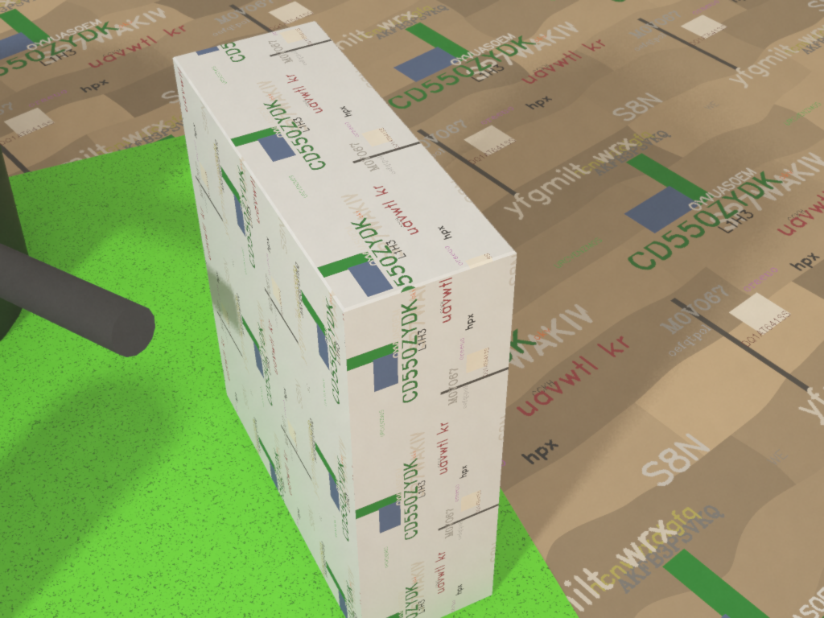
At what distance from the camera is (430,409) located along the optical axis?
0.441 meters

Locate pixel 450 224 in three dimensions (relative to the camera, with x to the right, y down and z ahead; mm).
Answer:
(13, -29, 418)

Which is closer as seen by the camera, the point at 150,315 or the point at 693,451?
the point at 150,315

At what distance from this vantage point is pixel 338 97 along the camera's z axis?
47.5cm

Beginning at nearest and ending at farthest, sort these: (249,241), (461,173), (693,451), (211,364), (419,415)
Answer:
(419,415) → (249,241) → (693,451) → (211,364) → (461,173)

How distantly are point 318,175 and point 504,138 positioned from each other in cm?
38.6

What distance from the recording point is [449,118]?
0.824 metres

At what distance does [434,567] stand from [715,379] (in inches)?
8.52

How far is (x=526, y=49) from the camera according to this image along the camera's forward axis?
0.888m

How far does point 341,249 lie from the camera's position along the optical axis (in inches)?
16.10

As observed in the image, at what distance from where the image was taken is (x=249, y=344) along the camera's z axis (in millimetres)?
542

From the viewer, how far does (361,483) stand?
1.475 feet

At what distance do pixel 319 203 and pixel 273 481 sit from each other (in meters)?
0.210

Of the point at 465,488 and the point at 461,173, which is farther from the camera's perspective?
the point at 461,173

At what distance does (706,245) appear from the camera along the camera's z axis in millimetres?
727

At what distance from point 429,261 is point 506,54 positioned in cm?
51.2

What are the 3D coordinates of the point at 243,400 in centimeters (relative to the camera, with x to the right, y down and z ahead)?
(-8.4, 4.5, 60.0)
